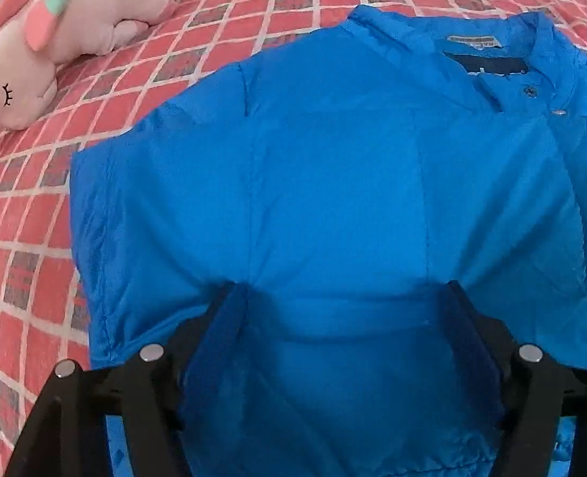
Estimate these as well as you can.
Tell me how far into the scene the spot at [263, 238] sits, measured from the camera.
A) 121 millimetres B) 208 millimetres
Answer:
A
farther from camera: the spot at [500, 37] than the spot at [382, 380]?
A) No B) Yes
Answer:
B
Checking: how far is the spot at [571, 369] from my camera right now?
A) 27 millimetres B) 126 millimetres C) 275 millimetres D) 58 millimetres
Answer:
D
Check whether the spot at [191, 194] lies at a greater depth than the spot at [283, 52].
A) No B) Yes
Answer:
A
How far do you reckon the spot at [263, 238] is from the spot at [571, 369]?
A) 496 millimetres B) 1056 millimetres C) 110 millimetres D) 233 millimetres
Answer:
C
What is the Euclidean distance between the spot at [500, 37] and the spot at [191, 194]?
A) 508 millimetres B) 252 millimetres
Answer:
B
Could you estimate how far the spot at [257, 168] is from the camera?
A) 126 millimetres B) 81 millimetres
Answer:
A
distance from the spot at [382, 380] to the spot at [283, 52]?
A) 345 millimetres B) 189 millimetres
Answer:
B
